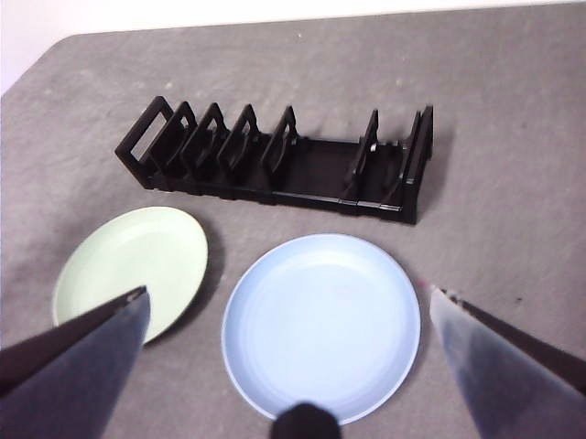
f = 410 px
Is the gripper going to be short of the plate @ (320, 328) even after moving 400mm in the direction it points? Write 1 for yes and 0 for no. 0
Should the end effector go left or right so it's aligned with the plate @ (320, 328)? Right.
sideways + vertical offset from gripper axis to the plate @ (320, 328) Right by 22mm, down by 190mm.
